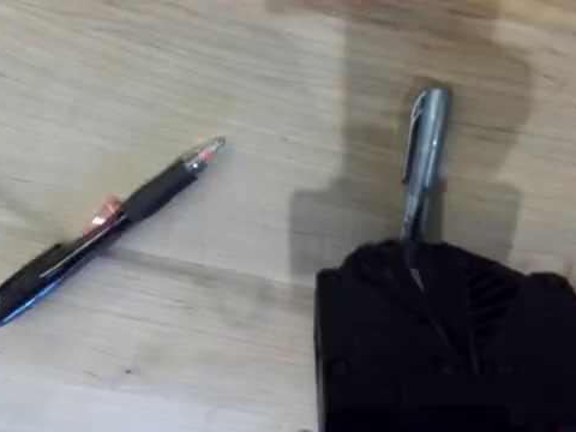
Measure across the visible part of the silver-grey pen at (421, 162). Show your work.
Actual span ≈ 1.5 cm
Opposite edges: (405, 160), (440, 166)
Span in pixels = sqrt((440 - 405)^2 + (166 - 160)^2) = 36 px
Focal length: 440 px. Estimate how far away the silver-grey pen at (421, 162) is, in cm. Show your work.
Distance = focal length * actual span / span in pixels = 440 * 1.5 / 36 = 18.3 cm
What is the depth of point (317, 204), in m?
0.197
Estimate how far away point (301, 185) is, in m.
0.193
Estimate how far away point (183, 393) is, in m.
0.242
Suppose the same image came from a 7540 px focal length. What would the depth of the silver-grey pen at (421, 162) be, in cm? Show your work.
Distance = focal length * actual span / span in pixels = 7540 * 1.5 / 36 = 314.2 cm
